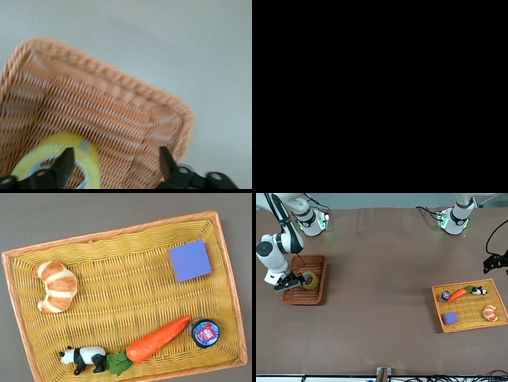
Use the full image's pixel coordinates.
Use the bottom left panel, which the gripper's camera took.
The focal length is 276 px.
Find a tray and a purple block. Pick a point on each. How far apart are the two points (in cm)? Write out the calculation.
Tray: pixel (20, 313), depth: about 49.9 cm
Purple block: pixel (189, 260), depth: about 48.4 cm
Gap across the image: about 32.1 cm
Depth gap = 49.9 - 48.4 = 1.5 cm
Straight-line distance = sqrt(gap across the image^2 + depth gap^2) = sqrt(32.1^2 + 1.5^2) = 32.1 cm
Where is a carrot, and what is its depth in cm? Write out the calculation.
Position in the image: (157, 339)
Edge pixels: (127, 357), (187, 325)
Apparent span = sqrt((187 - 127)^2 + (357 - 325)^2) = 68 px
True span: about 13.1 cm
Depth = focal length * true span / apparent span = 276 * 13.1 / 68 = 53.2 cm
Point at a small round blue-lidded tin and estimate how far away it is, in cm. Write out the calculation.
Position in the image: (206, 333)
Edge pixels: (201, 320), (210, 346)
Apparent span = sqrt((210 - 201)^2 + (346 - 320)^2) = 28 px
True span: about 4.8 cm
Depth = focal length * true span / apparent span = 276 * 4.8 / 28 = 47.3 cm
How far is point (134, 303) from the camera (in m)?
0.552
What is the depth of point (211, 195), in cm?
54.0
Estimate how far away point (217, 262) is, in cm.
50.3
